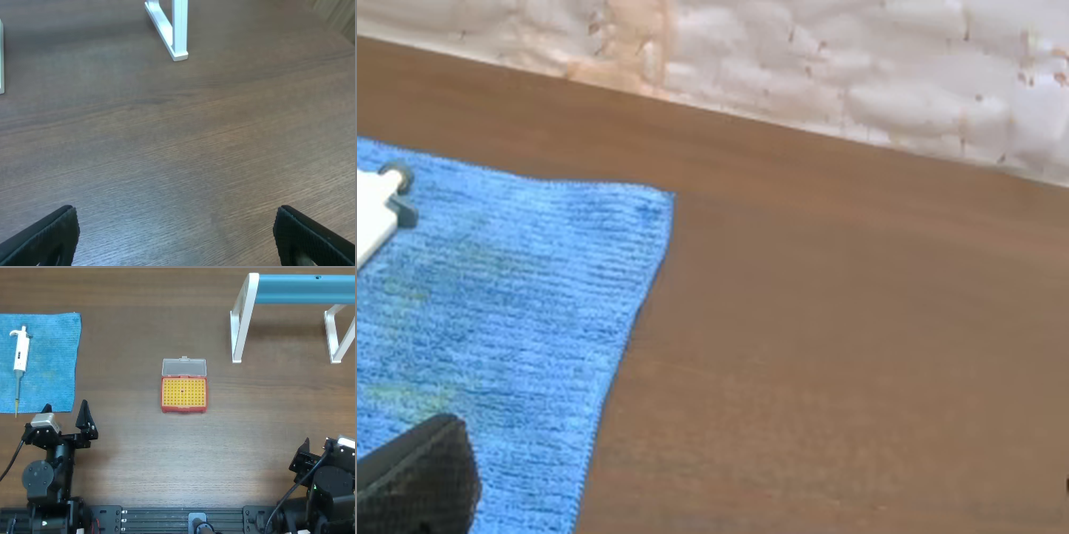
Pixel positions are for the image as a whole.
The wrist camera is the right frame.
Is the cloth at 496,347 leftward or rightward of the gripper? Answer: left
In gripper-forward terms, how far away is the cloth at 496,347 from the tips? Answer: 18.1 centimeters
